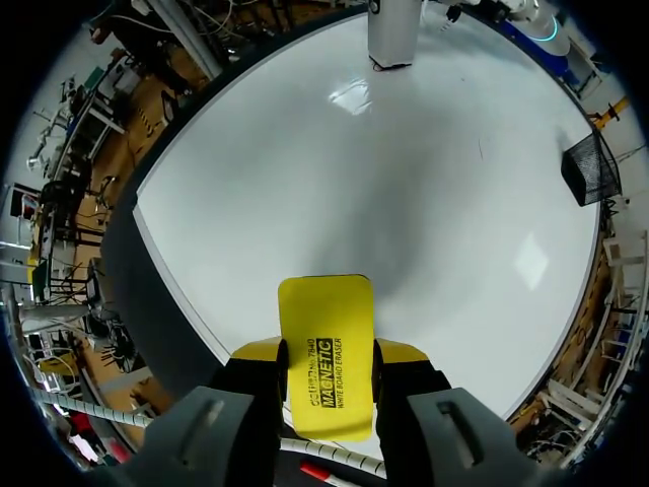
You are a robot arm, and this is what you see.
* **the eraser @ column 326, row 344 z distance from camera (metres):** 0.093
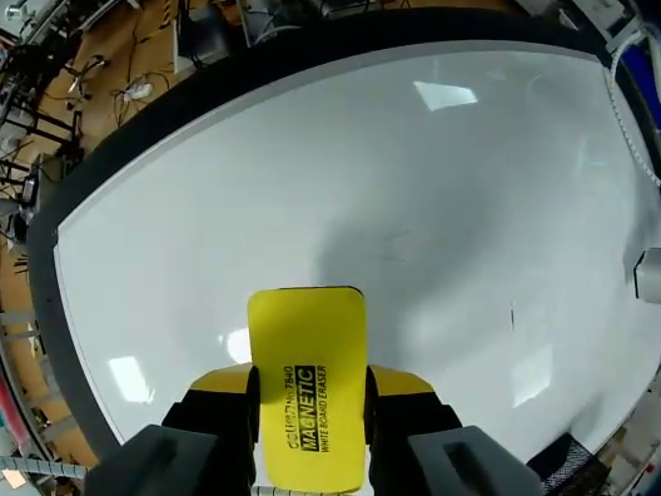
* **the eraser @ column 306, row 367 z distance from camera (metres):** 0.093
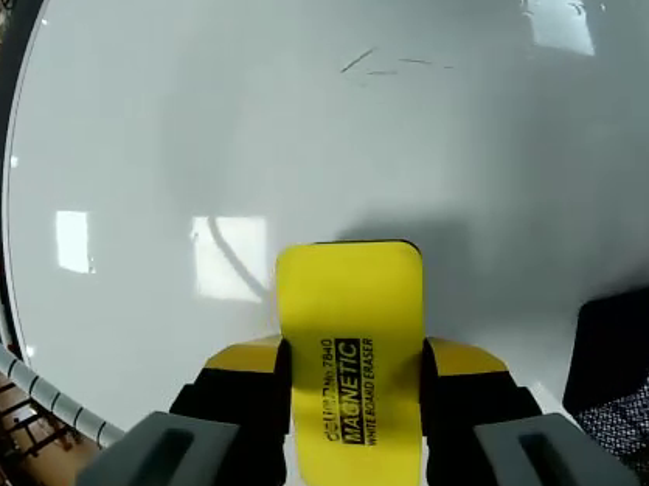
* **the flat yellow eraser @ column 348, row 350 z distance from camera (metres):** 0.100
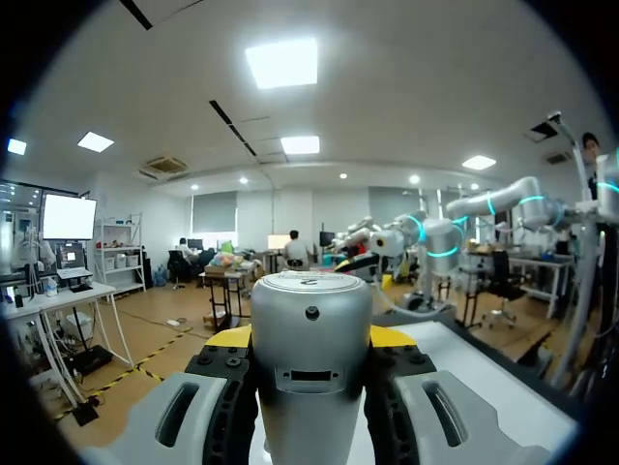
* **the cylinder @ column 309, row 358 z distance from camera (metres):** 0.068
